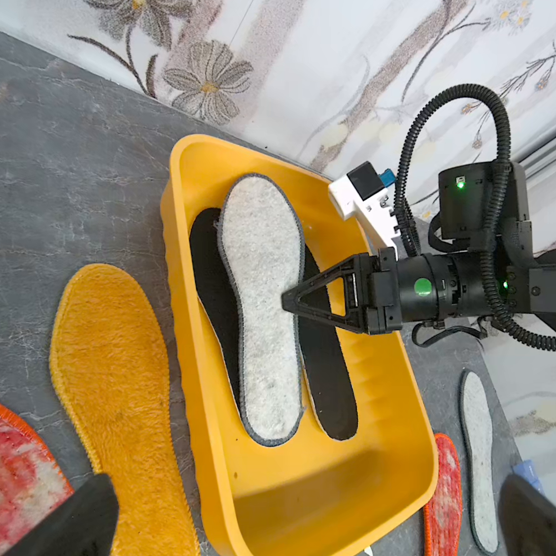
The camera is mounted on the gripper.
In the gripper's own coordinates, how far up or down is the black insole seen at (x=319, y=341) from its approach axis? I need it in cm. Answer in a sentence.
For the arm to point straight at the black insole seen at (x=319, y=341), its up/down shift in the end effector's frame is 15.4 cm down.
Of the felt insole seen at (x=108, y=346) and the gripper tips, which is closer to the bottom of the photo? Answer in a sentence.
The gripper tips are nearer the bottom of the photo than the felt insole seen at (x=108, y=346).
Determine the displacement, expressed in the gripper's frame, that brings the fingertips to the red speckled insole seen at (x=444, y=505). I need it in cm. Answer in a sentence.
The hand-frame displacement from the fingertips to the red speckled insole seen at (x=444, y=505) is 16.3 cm right, 34.3 cm down and 23.0 cm forward.
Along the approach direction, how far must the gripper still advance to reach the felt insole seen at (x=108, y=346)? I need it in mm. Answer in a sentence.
Projected onto the approach axis, the distance from the fingertips to the felt insole seen at (x=108, y=346) comes to 168 mm.
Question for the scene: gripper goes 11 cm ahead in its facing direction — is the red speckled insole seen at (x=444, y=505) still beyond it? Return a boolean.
True
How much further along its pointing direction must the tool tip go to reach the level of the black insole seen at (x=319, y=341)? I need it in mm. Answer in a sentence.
The fingertips would draw level with the black insole seen at (x=319, y=341) after a forward move of 284 mm.
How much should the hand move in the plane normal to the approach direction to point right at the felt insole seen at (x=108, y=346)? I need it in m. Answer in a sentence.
The in-plane displacement from the gripper axis to the felt insole seen at (x=108, y=346) amounts to 0.153 m left and 0.077 m down.
